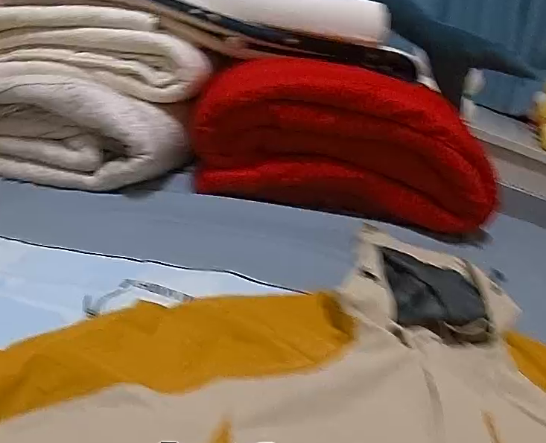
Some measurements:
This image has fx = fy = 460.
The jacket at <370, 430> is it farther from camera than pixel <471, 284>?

No.

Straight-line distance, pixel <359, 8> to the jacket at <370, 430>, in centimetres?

Around 71.9 cm, point to point.

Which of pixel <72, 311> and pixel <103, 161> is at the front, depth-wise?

Pixel <72, 311>, it seems.

